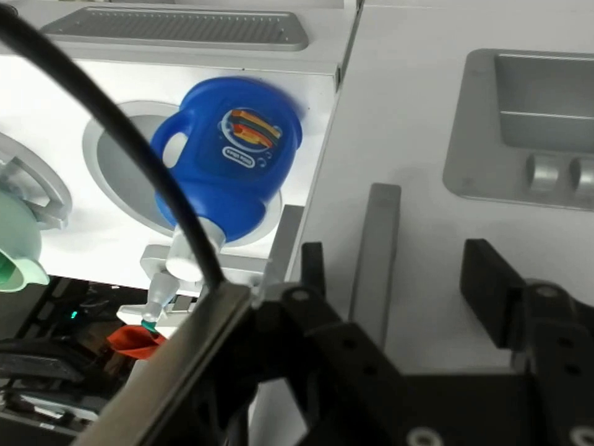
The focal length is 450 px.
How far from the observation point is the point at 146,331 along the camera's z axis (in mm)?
1322

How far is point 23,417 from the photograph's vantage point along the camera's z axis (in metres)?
1.87

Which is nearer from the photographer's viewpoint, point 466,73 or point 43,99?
point 466,73

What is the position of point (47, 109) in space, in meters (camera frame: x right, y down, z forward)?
(-0.180, -0.082, 0.338)

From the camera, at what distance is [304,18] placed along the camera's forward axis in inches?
11.99

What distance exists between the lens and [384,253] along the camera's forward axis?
0.17m

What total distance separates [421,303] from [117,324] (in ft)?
7.88

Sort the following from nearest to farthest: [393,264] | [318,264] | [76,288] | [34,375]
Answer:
[318,264], [393,264], [34,375], [76,288]

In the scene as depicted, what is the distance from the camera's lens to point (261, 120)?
0.27 m

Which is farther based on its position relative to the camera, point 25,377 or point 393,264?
point 25,377

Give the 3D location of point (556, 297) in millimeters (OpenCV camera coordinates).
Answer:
(70, 20, 119)

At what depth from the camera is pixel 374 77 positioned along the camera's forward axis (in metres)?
0.26

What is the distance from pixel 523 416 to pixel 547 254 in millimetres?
116

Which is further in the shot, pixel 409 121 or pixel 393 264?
pixel 409 121

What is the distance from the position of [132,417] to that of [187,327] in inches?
1.13

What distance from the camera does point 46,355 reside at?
1.55 metres

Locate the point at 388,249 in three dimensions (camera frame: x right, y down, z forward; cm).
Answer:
(3.4, 1.0, 16.6)

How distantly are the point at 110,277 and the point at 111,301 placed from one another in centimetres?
201.1

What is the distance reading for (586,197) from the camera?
0.19 m

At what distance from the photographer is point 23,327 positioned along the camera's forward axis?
2.14m

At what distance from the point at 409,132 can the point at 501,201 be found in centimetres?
5.9

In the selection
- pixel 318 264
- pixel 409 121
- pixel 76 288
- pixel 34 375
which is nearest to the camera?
pixel 318 264

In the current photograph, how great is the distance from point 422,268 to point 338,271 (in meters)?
0.03
